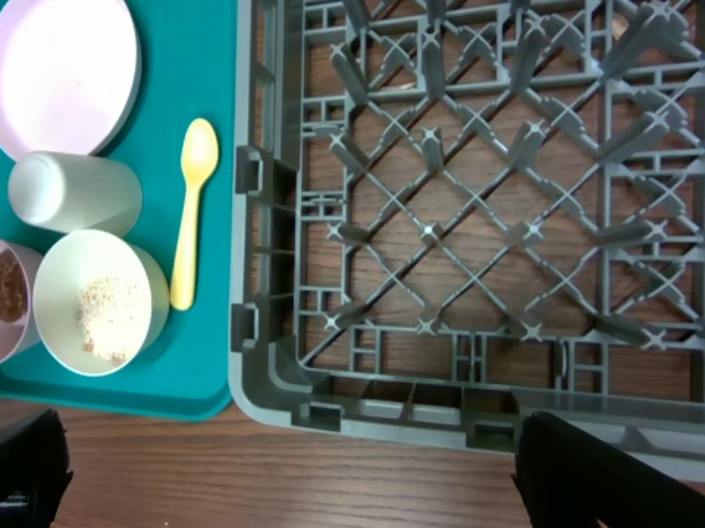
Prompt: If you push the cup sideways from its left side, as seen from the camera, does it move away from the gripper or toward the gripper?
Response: toward the gripper

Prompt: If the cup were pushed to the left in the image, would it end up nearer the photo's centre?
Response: no

